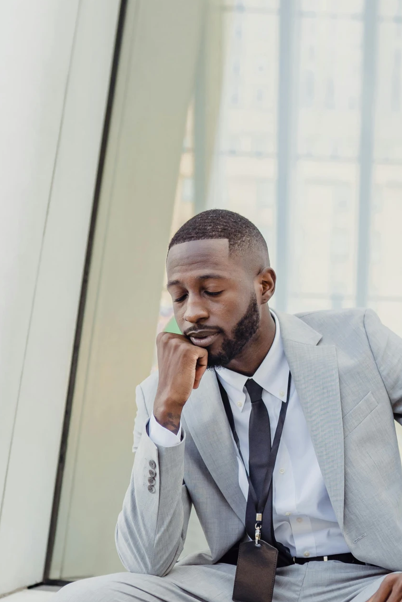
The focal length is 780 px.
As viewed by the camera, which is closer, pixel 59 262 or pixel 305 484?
pixel 305 484

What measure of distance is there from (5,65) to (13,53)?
0.16 feet

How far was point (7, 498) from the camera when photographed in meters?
2.28

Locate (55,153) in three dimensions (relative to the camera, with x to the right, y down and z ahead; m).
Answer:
(-0.45, -0.45, 2.50)

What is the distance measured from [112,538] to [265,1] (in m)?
1.99

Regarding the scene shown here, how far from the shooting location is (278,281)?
270 cm

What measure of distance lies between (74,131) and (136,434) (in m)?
1.36

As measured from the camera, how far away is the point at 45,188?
8.03ft

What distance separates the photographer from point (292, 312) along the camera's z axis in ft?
7.71

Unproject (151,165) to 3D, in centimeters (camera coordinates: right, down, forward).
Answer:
(-18, -48, 289)

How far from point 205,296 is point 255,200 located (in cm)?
123

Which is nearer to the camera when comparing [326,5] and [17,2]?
[17,2]

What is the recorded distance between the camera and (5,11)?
2.42m

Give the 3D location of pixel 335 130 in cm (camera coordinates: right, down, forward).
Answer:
(47, -59, 278)

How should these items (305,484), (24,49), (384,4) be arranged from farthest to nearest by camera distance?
(384,4)
(24,49)
(305,484)

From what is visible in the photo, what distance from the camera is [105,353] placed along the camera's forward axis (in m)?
2.72

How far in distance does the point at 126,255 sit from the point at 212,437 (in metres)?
1.32

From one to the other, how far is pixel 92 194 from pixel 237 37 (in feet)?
2.57

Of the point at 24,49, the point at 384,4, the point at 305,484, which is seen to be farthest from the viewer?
the point at 384,4

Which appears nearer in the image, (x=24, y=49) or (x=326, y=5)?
(x=24, y=49)

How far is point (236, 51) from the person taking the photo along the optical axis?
2938 mm

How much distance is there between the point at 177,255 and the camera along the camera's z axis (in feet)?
5.41

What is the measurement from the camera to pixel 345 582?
146cm
